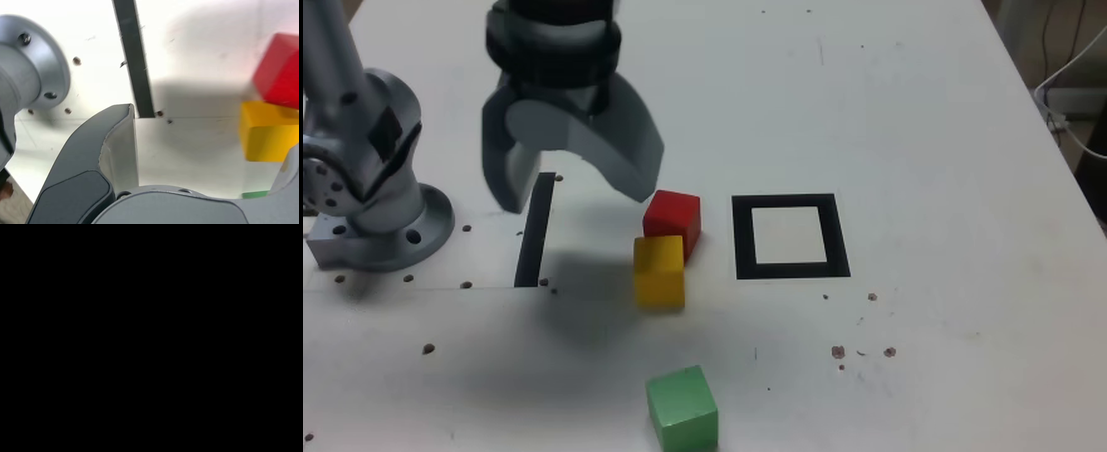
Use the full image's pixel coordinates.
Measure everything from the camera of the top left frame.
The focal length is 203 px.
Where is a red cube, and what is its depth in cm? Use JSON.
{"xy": [279, 71], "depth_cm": 13.5}
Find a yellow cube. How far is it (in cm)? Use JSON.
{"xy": [269, 130], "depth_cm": 15.8}
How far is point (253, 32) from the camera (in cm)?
15.6
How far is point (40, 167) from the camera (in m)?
0.346
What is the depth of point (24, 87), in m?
0.187
